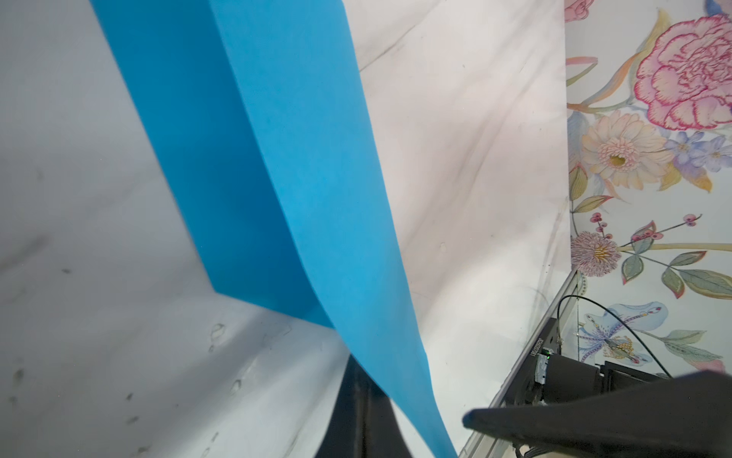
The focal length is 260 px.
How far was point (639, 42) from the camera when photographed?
433 millimetres

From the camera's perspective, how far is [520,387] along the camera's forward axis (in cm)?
31.5

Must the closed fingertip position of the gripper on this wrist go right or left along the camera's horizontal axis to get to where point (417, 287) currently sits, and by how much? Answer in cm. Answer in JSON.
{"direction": "right", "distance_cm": 4.0}

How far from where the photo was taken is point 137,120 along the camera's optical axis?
0.264ft

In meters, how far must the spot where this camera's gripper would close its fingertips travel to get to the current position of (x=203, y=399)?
0.059

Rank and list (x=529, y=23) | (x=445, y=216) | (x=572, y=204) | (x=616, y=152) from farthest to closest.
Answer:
1. (x=572, y=204)
2. (x=616, y=152)
3. (x=529, y=23)
4. (x=445, y=216)

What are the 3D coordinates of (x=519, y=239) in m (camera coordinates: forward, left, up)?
(0.315, -0.194, -0.020)

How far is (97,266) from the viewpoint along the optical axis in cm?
7.6

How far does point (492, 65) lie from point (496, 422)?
28.0 centimetres

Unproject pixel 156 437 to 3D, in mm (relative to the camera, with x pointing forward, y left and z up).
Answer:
(86, 69, -68)

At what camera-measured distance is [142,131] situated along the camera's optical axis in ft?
0.266

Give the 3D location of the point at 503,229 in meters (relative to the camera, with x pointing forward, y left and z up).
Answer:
(0.280, -0.155, -0.007)

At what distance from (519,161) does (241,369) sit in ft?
1.126

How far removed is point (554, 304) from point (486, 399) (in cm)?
26.1

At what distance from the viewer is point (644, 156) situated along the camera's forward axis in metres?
0.455

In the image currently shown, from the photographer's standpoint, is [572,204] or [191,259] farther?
[572,204]

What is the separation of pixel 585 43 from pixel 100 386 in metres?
0.738

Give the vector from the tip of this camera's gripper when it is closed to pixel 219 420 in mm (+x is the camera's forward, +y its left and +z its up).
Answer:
(5, 54, -20)

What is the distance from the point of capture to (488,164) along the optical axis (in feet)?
0.829

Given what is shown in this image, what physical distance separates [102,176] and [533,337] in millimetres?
454

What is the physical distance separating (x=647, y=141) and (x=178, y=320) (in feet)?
2.272

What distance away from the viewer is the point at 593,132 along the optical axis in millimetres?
497

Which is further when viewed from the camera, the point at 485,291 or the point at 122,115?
the point at 485,291

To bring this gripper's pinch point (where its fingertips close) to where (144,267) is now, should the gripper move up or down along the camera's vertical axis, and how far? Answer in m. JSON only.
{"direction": "up", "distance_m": 0.037}

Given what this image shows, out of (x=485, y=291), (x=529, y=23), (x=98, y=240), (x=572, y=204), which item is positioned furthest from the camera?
(x=572, y=204)

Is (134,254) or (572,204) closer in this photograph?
(134,254)

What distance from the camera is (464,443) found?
23.1 cm
